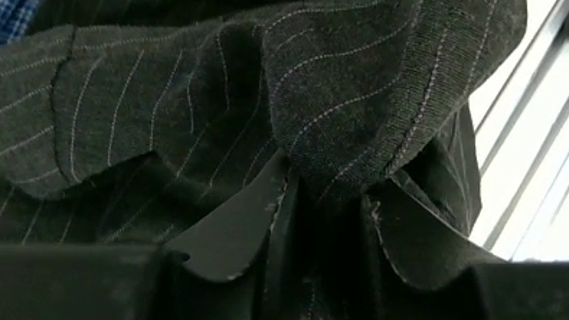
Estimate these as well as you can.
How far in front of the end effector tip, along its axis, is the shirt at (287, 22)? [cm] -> 0.6 cm
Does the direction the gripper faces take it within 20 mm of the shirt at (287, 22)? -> No
